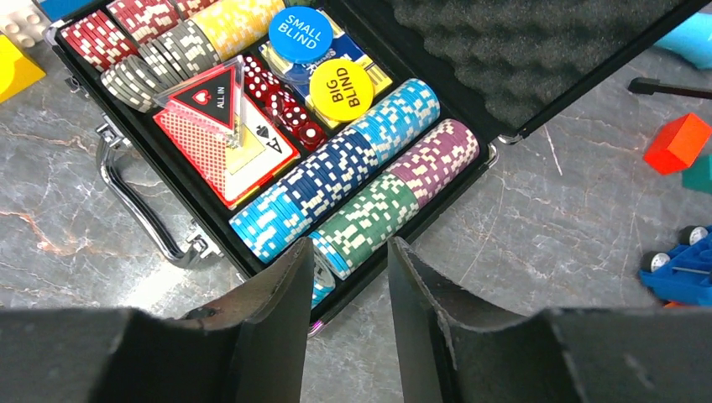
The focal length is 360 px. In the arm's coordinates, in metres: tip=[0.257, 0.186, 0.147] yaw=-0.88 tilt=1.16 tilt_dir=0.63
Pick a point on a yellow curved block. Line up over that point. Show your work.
Yellow curved block: pixel (21, 73)
Going straight down, the gripper lands at: (334, 266)
Gap right in the image ~ -0.239 m
Gap up in the image ~ 0.147 m
Image right, in the arm's axes = (cos(yaw), sin(yaw)) = (cos(-0.88), sin(-0.88)) = (0.637, -0.771)
Image up, in the arm's axes = (-sin(yaw), cos(yaw)) = (0.771, 0.637)
Move = gap right * image right + gap up * image up = -0.239 * (0.637, -0.771) + 0.147 * (0.771, 0.637) = (-0.039, 0.278) m
New position = tip + move = (0.257, 0.186) + (-0.039, 0.278) = (0.218, 0.464) m
Length of the move = sqrt((-0.039)**2 + 0.278**2) = 0.281 m
Lined up already (within 0.02 m)? 0.281 >= 0.02, so no
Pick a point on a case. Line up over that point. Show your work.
Case: pixel (510, 56)
Going straight down, the gripper lands at: (334, 266)
Gap right in the image ~ 0.112 m
Gap up in the image ~ 0.133 m
Image right, in the arm's axes = (cos(yaw), sin(yaw)) = (cos(-0.88), sin(-0.88)) = (0.637, -0.771)
Image up, in the arm's axes = (-sin(yaw), cos(yaw)) = (0.771, 0.637)
Move = gap right * image right + gap up * image up = 0.112 * (0.637, -0.771) + 0.133 * (0.771, 0.637) = (0.174, -0.002) m
New position = tip + move = (0.257, 0.186) + (0.174, -0.002) = (0.431, 0.184) m
Length of the move = sqrt(0.174**2 + (-0.002)**2) = 0.174 m
Lined up already (within 0.02 m)? 0.174 >= 0.02, so no
